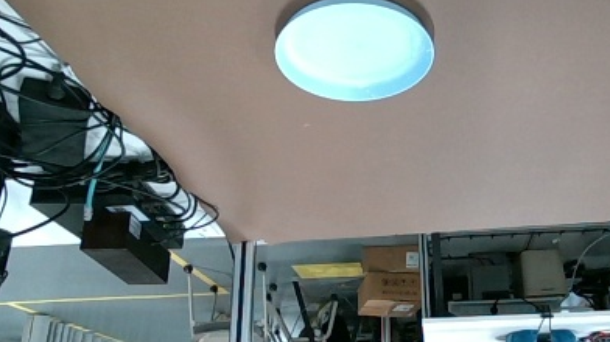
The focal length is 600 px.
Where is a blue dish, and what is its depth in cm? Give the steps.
Location: (354, 48)
Endpoints: (274, 48), (434, 48)
Size in pixels = 434 - 274 = 160 px
Real size ≈ 18.7 cm
Depth = focal length * real size / size in pixels = 600 * 18.7 / 160 = 70.1 cm
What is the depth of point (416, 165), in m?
1.011
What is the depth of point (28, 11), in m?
0.647
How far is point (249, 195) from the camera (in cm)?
111.0
